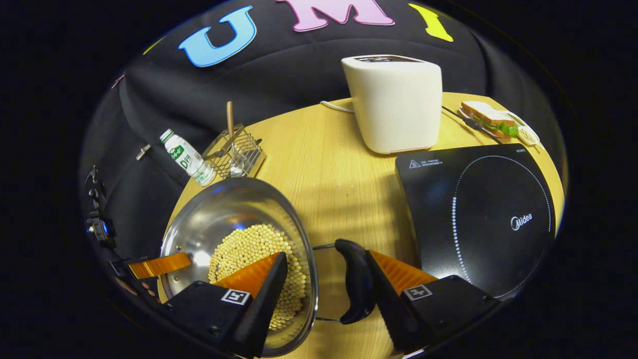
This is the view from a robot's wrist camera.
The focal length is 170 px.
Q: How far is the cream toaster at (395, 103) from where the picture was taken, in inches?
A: The cream toaster at (395, 103) appears at a camera distance of 6.5 in.
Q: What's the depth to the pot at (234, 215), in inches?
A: From the viewpoint of this photo, the pot at (234, 215) is 8.6 in away.
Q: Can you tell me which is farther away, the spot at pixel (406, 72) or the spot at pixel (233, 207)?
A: Depth comparison of the spot at pixel (406, 72) and the spot at pixel (233, 207): the farther is the spot at pixel (233, 207).
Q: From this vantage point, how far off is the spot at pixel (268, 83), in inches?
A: From where the picture was taken, the spot at pixel (268, 83) is about 19.4 in away.
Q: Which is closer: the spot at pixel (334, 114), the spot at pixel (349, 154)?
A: The spot at pixel (334, 114) and the spot at pixel (349, 154) differ in depth, and the closer of them is the spot at pixel (349, 154).
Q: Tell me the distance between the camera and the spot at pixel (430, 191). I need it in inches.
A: The depth of the spot at pixel (430, 191) is 5.3 in.
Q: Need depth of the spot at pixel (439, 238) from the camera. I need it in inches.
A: The distance from the camera to the spot at pixel (439, 238) comes out to 4.0 in.
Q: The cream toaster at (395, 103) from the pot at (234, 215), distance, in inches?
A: The segment joining the cream toaster at (395, 103) and the pot at (234, 215) has a length of 11.1 in.
